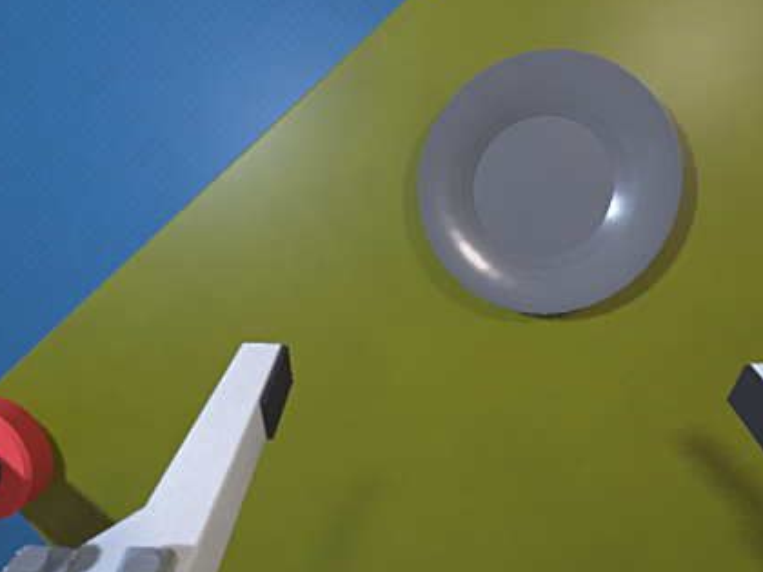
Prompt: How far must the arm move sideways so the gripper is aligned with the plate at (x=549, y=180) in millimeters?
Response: right 52 millimetres

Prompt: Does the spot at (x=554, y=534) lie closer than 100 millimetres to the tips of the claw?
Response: no

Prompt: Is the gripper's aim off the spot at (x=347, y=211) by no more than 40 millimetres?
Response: no

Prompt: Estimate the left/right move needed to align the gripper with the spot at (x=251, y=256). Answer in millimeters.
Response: left 134 millimetres

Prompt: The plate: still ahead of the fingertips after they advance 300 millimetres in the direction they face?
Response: no

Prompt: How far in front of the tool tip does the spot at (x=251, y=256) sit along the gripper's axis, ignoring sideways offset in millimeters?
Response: around 188 millimetres

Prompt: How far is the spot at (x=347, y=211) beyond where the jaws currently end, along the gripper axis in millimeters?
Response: around 195 millimetres

